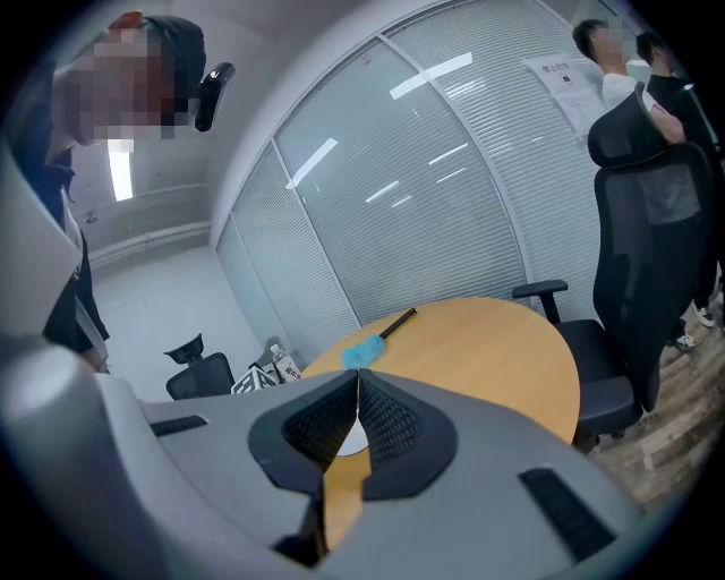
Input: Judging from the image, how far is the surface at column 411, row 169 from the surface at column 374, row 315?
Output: 0.929 m.
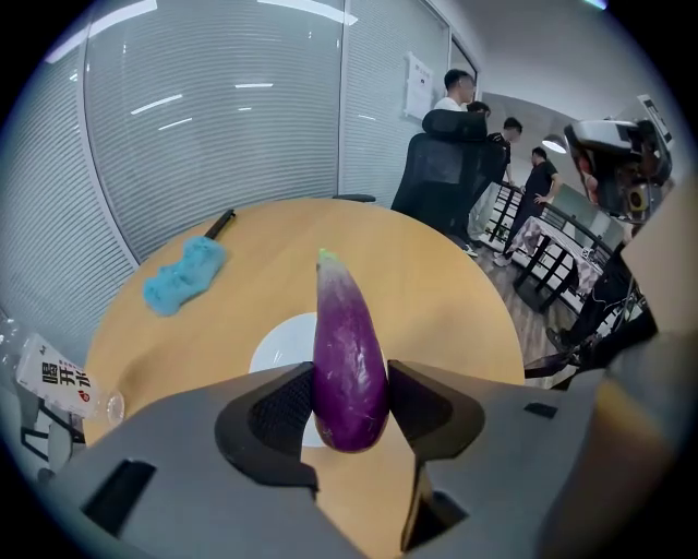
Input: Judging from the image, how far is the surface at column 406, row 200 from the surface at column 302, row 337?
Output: 0.915 m.
